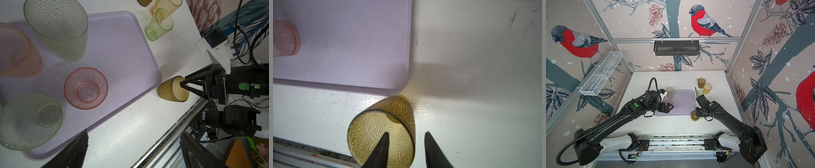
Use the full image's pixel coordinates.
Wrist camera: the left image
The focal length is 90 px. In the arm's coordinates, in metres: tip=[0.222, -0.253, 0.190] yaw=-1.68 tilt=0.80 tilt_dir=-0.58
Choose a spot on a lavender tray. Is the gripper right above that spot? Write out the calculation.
Lavender tray: pixel (123, 50)
Where the gripper would land: (105, 117)
Gap right in the image ≈ 0.048 m
Gap up in the image ≈ 0.189 m
Image right, in the arm's axes = (cos(yaw), sin(yaw)) = (cos(-1.68), sin(-1.68)) = (-0.109, -0.994)
Image up, in the arm's axes = (-sin(yaw), cos(yaw)) = (0.994, -0.109)
Move = gap right × image right + gap up × image up = 0.048 × (-0.109, -0.994) + 0.189 × (0.994, -0.109) = (0.183, -0.068) m
Goal = tip + move = (0.222, -0.253) + (0.183, -0.068) = (0.405, -0.321) m
Distance to move = √(0.183² + (-0.068)²) = 0.195 m
Lined up (within 0.02 m)? 0.195 ≥ 0.02, so no
